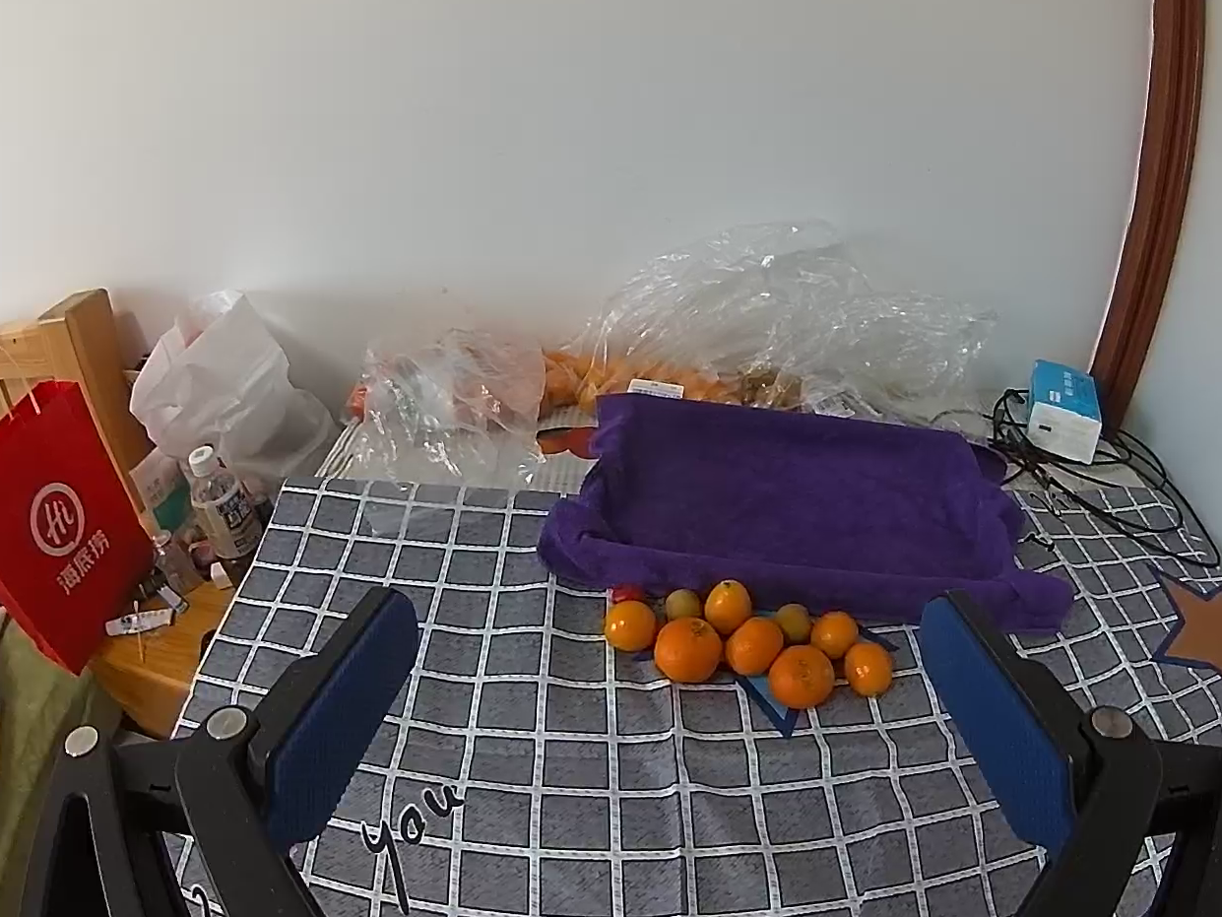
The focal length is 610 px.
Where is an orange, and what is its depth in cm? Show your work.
Location: (687, 649)
Edge pixels: (654, 650), (722, 650)
Apparent size = 722 - 654 = 68 px
Real size: about 4.1 cm
Depth = focal length * real size / apparent size = 610 * 4.1 / 68 = 36.8 cm
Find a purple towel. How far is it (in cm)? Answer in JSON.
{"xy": [824, 511], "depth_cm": 49.8}
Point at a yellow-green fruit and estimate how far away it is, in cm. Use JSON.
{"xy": [791, 619], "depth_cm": 38.0}
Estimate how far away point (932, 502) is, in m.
0.51
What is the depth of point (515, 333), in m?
0.66
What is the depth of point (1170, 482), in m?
0.58
